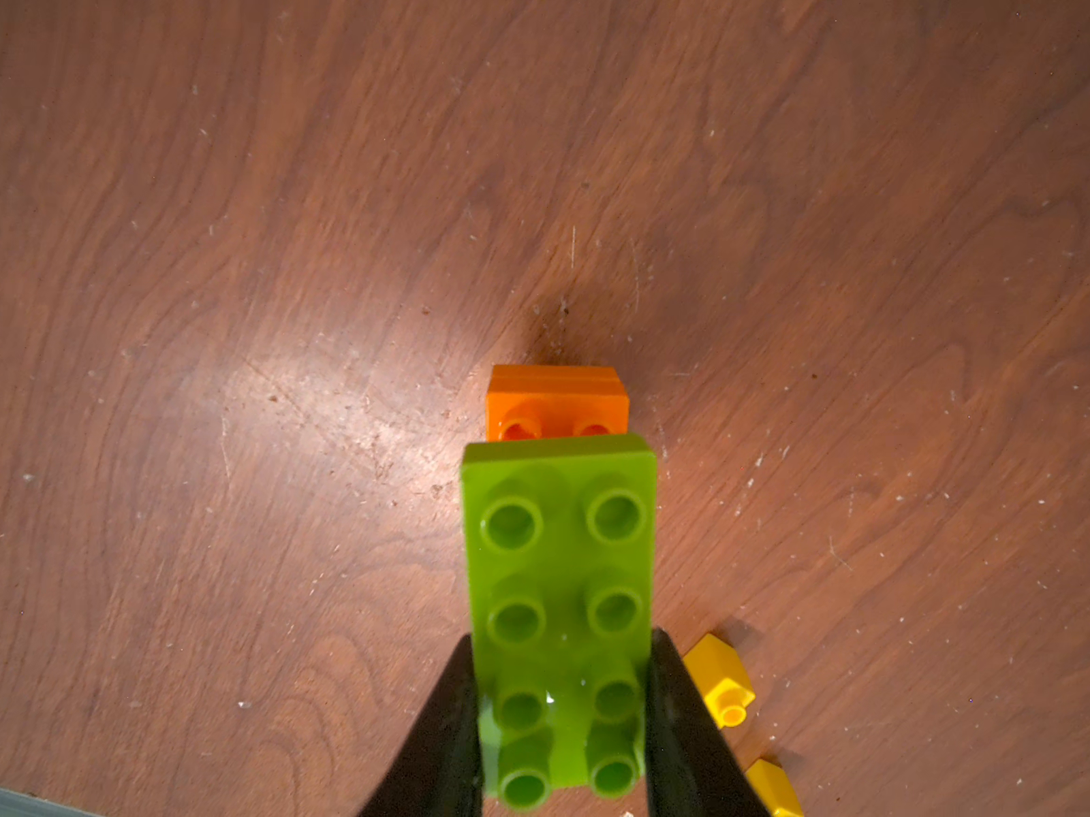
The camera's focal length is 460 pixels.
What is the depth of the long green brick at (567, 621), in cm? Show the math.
Actual size ≈ 3.1 cm
Edges: (473, 628), (650, 616)
Size in pixels = √((650 - 473)² + (628 - 616)²) = 177 px
Distance = focal length · actual size / size in pixels = 460 · 3.1 / 177 = 8.1 cm
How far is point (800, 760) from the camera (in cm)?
21.0
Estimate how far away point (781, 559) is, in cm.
17.0
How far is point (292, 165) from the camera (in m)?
0.118
